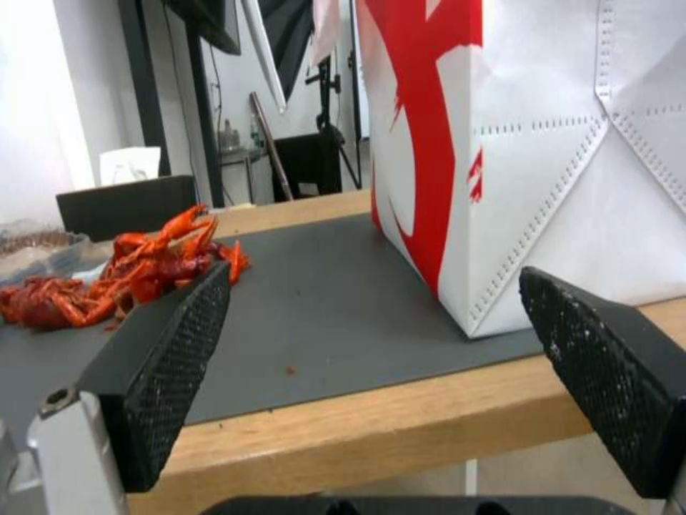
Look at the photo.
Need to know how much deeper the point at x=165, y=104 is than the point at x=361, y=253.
637 millimeters farther.
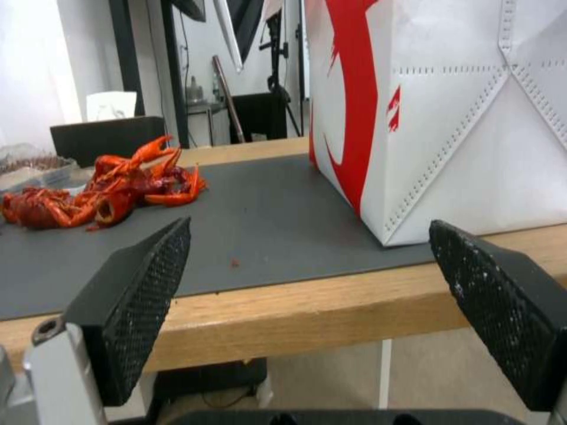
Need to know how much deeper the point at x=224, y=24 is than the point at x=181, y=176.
786 millimeters farther.
